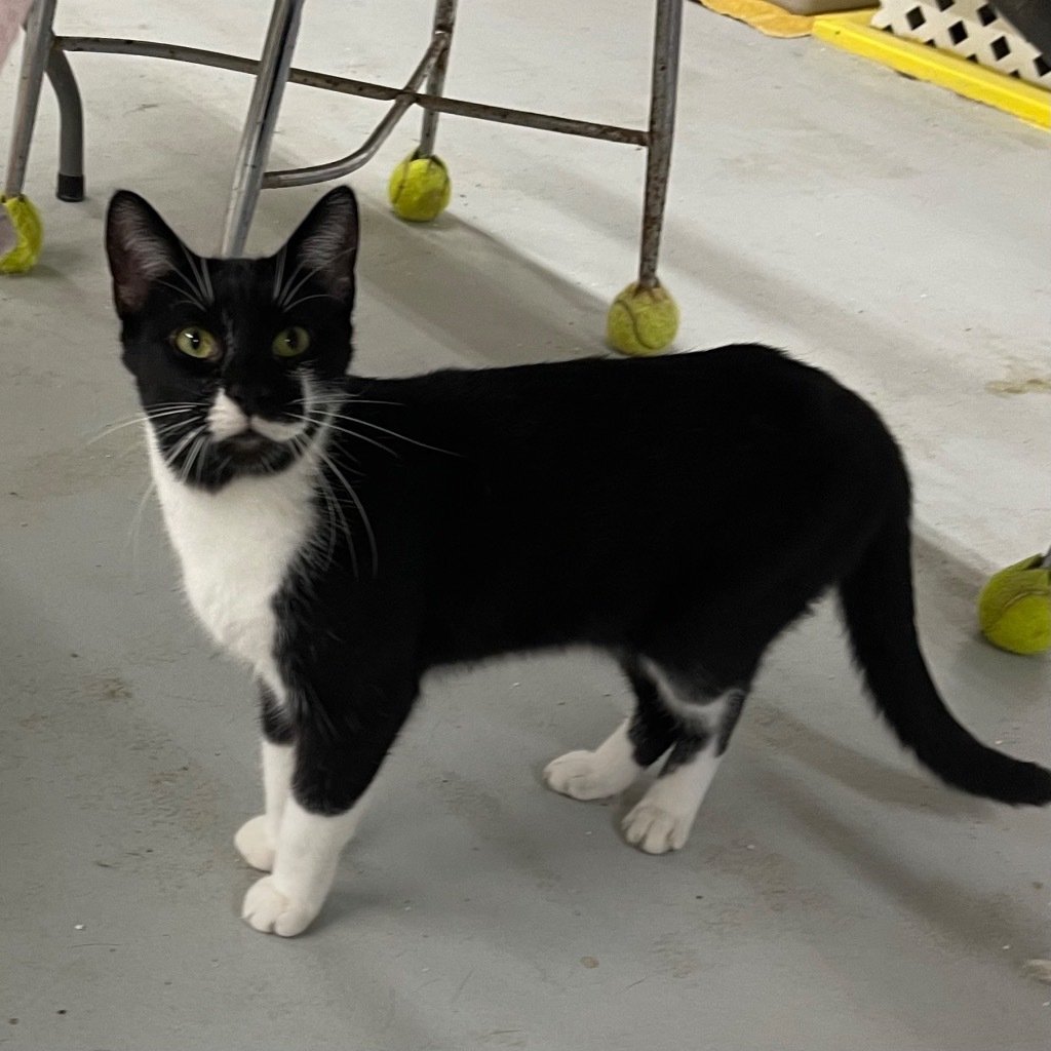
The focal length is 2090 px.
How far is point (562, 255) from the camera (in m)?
1.952
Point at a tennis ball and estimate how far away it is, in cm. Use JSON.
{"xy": [643, 319], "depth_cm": 175.7}
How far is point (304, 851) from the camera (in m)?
1.198
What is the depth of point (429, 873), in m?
1.269
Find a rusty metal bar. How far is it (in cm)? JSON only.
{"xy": [355, 87], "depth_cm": 169.1}
